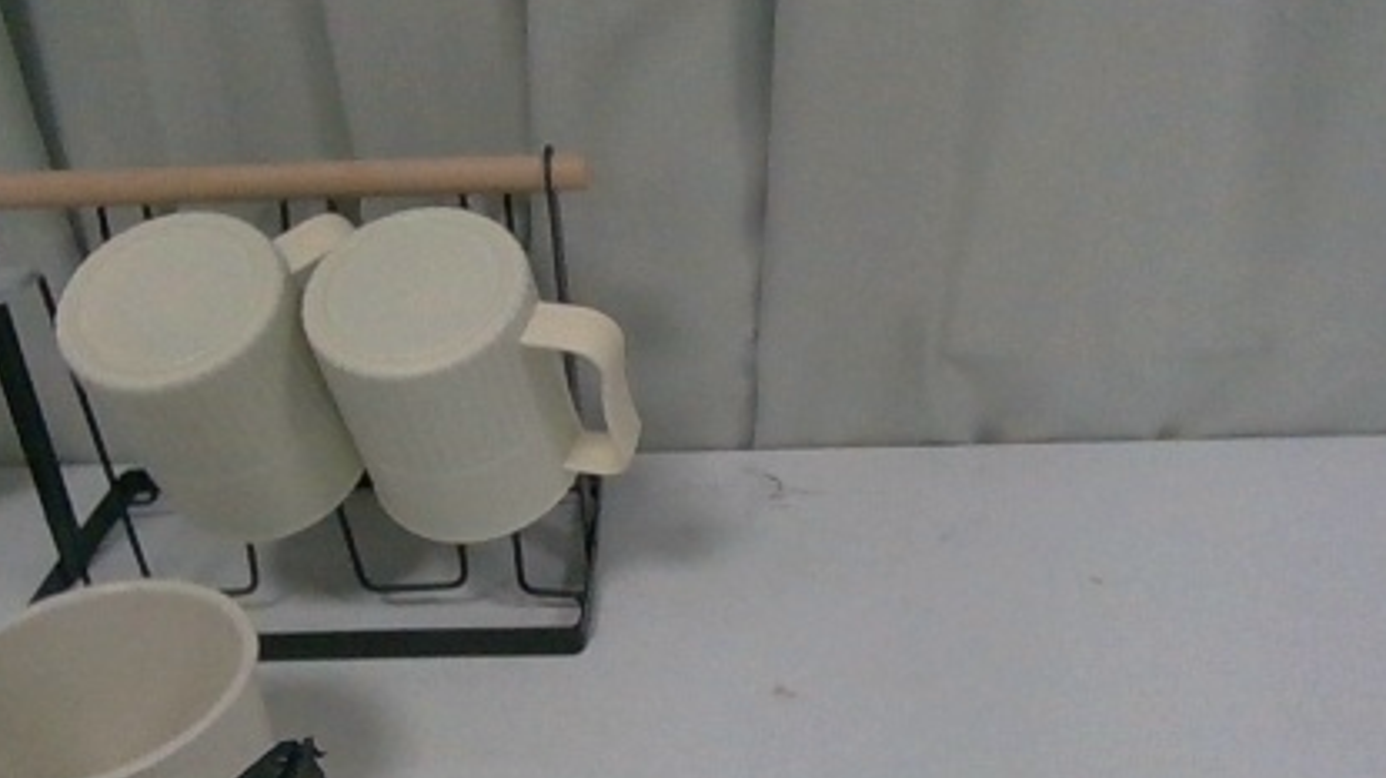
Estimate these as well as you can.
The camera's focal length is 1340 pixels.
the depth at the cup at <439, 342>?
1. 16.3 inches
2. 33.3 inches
1
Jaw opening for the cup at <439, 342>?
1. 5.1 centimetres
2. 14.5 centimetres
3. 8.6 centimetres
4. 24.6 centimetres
3
